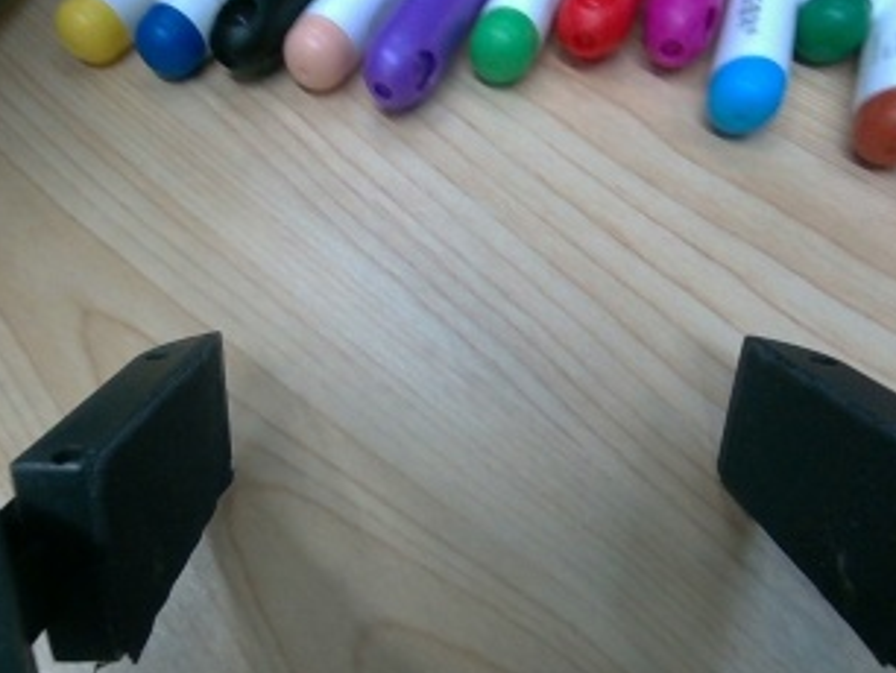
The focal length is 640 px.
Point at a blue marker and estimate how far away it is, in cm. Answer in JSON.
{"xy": [762, 57], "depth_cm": 12.7}
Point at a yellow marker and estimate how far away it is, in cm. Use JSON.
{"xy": [103, 21], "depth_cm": 14.3}
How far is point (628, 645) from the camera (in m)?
0.091
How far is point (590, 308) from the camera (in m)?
0.117
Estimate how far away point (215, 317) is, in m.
0.118
